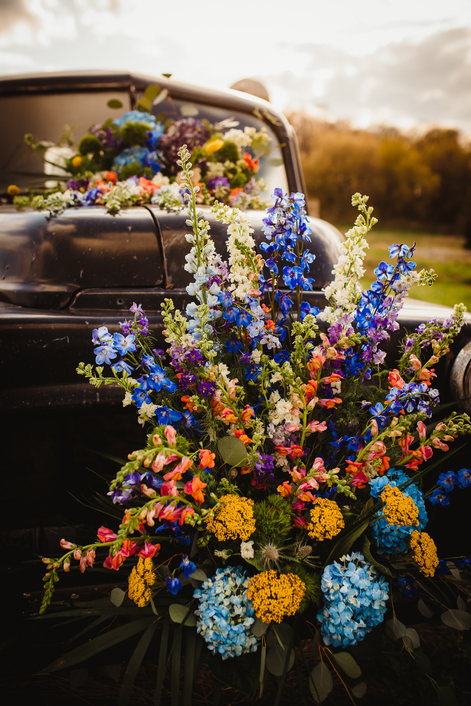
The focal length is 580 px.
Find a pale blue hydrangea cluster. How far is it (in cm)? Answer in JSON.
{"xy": [351, 600], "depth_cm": 104.4}
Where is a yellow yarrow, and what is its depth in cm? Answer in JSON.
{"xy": [275, 595], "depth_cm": 102.8}
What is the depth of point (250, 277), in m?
1.12
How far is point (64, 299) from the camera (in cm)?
144.6
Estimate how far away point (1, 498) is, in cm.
135.0
